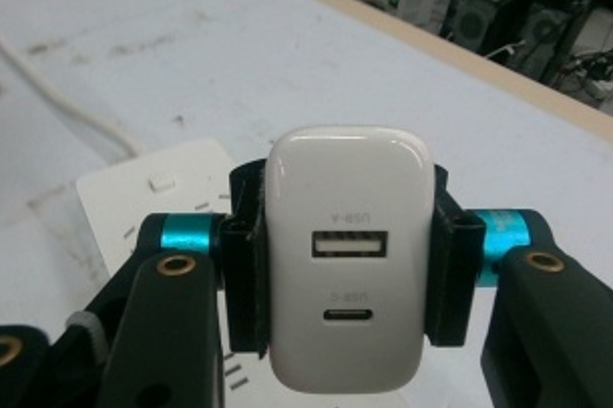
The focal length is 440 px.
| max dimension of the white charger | 2 in |
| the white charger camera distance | 3 in |
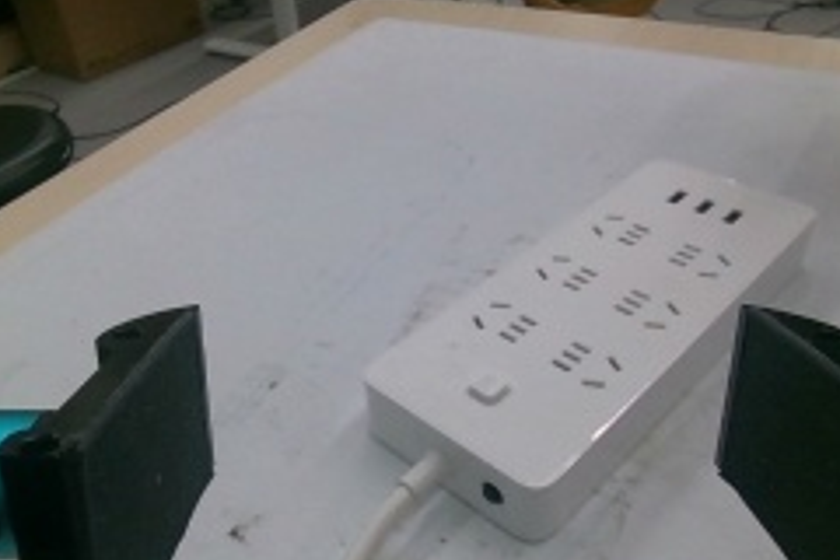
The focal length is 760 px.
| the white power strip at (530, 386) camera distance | 11 in |
